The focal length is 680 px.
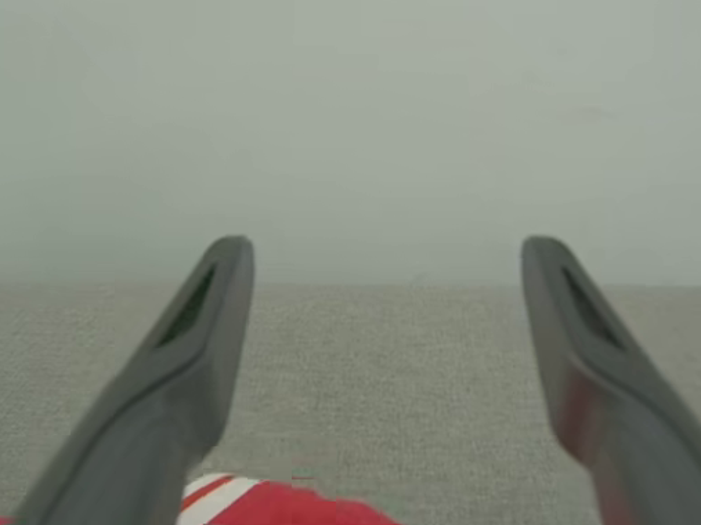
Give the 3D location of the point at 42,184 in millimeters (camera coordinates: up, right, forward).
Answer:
(73, -284, 625)

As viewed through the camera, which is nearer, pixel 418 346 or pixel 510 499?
pixel 510 499

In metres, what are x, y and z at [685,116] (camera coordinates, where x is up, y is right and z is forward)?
(0.121, 0.277, 0.537)

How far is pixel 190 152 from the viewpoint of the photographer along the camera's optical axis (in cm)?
59.6

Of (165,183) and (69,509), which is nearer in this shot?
(69,509)

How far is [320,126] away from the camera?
57.4 centimetres

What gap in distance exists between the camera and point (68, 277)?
2.183 feet

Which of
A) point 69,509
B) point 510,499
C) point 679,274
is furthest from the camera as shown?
point 679,274

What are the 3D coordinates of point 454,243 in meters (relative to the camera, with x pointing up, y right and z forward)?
(0.018, 0.095, 0.611)

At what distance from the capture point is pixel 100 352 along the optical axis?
1.230 ft

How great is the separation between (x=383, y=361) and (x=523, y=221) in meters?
0.286

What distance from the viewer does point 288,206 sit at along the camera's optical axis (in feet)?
2.002

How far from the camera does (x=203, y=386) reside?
0.086 m

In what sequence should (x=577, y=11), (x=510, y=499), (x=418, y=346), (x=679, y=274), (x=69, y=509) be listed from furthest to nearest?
(x=679, y=274)
(x=577, y=11)
(x=418, y=346)
(x=510, y=499)
(x=69, y=509)

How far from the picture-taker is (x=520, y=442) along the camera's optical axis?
297 millimetres

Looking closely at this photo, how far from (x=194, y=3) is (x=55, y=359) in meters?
0.315

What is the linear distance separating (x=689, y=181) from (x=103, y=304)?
47.6 cm

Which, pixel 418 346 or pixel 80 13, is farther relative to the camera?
pixel 80 13

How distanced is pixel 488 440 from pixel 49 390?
0.708 feet

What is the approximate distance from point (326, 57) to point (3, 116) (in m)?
0.297

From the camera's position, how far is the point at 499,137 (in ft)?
1.845

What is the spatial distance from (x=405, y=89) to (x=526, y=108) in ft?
0.334

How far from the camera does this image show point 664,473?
0.223 feet
